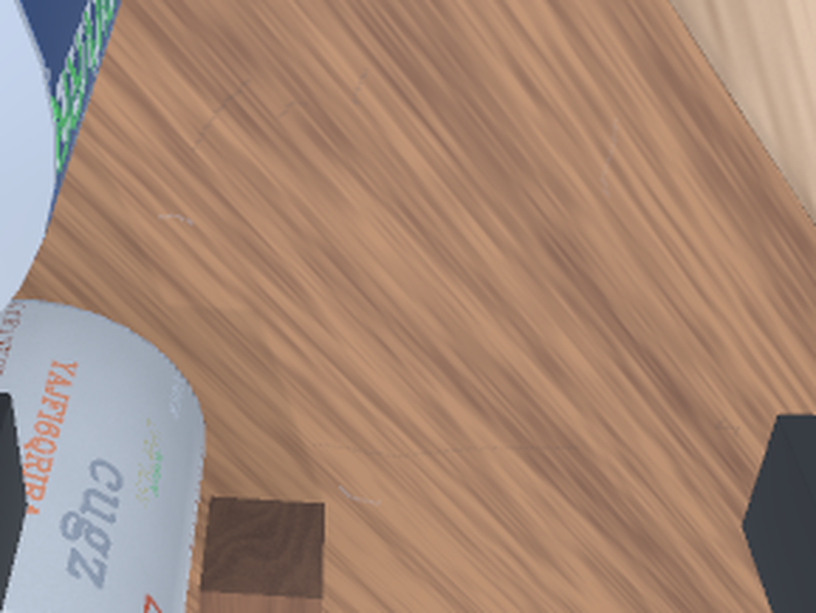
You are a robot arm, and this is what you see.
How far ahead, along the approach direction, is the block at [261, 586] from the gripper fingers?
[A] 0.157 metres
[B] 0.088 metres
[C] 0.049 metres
B

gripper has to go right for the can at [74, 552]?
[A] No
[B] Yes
A

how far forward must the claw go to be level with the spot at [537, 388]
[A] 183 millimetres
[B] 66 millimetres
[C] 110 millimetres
C

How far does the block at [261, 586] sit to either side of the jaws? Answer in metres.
Left by 0.017 metres.

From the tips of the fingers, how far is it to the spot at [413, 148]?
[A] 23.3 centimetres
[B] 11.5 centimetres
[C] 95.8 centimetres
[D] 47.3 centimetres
B

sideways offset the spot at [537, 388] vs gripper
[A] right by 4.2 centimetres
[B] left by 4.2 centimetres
A

